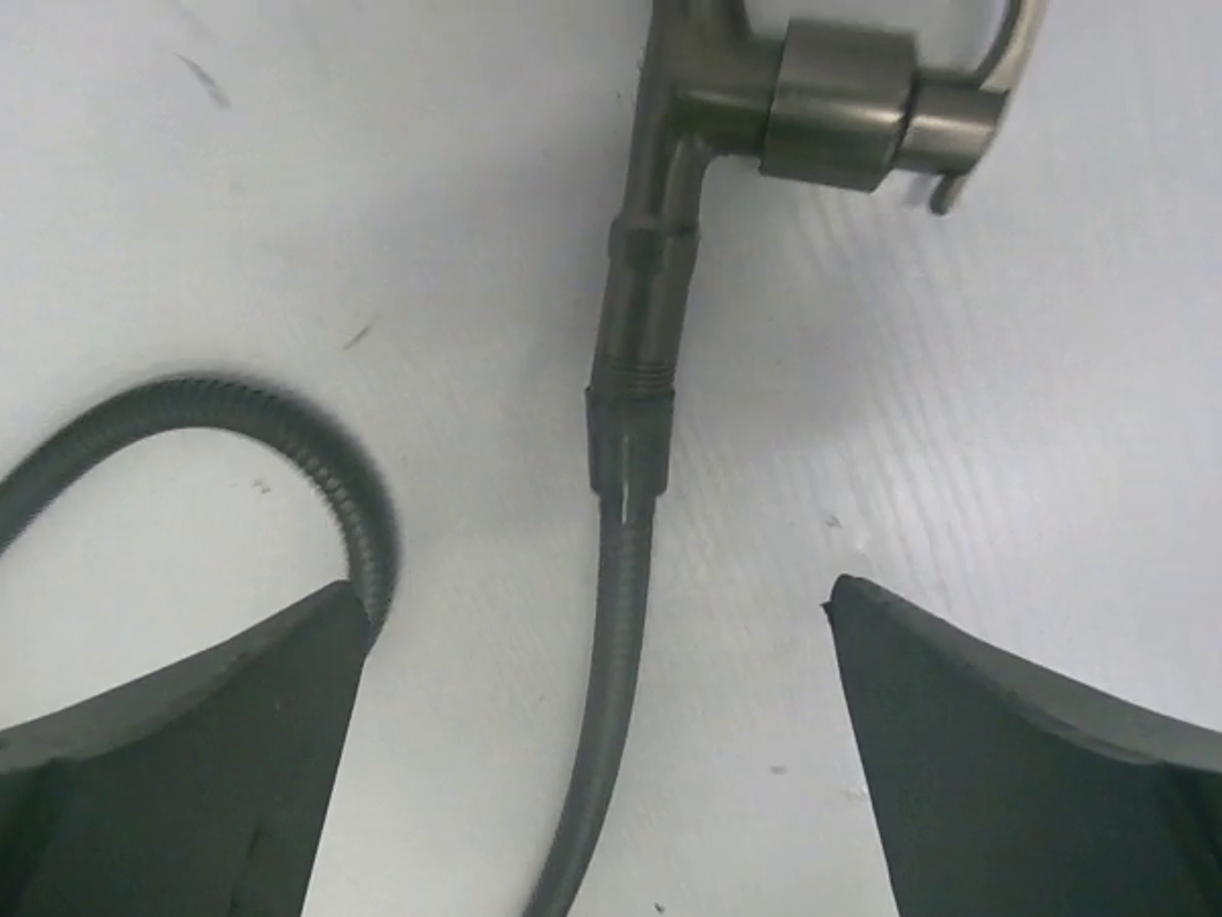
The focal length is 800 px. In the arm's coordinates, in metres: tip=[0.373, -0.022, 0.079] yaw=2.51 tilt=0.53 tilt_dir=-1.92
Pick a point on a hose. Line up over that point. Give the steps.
Hose: pixel (271, 417)
Where the gripper would land: (635, 492)
Gap right in the picture ≈ -0.102 m
Gap up in the picture ≈ 0.013 m
Picture right, in the arm's axes = (cos(yaw), sin(yaw)) = (cos(2.51), sin(2.51)) = (-0.807, 0.590)
Picture up, in the arm's axes = (-sin(yaw), cos(yaw)) = (-0.590, -0.807)
Move = gap right × picture right + gap up × picture up = -0.102 × (-0.807, 0.590) + 0.013 × (-0.590, -0.807) = (0.075, -0.071) m
New position = tip + move = (0.373, -0.022) + (0.075, -0.071) = (0.448, -0.093) m
Length of the move = √(0.075² + (-0.071)²) = 0.103 m
Lined up to begin with (within 0.02 m)? 0.103 ≥ 0.02, so no
